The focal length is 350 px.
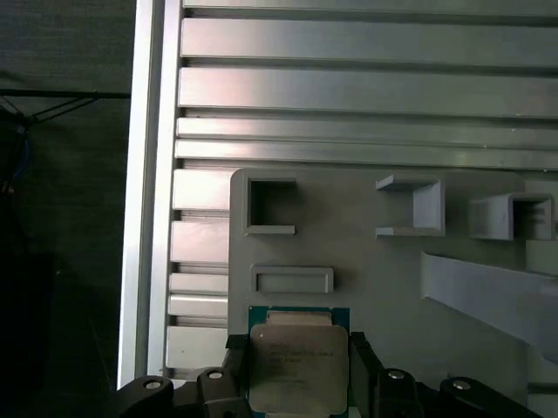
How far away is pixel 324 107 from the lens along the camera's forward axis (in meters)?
0.265

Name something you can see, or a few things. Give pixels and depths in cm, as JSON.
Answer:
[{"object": "cpu", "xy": [298, 361], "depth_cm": 14.9}]

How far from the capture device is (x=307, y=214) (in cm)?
25.6

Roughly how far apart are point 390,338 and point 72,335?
1180 millimetres

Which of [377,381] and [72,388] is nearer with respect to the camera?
[377,381]

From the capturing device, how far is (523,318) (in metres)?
0.140

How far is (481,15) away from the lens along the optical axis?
26.5 cm

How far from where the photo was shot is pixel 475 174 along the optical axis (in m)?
0.255

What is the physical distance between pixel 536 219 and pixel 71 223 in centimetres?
124.2

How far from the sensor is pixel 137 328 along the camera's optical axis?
0.858 ft

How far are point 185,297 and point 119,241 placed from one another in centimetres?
96.7

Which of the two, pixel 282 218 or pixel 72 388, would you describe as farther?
pixel 72 388

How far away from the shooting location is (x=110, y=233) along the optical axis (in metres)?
1.125

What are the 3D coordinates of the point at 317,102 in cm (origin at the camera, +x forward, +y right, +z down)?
(26.5, 3.1, -8.5)

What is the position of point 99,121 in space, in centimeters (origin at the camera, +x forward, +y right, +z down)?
(114.8, -59.3, -30.5)

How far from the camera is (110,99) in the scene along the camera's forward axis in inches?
45.21

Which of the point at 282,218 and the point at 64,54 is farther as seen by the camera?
the point at 64,54

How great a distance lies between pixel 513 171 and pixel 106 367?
1.238 m
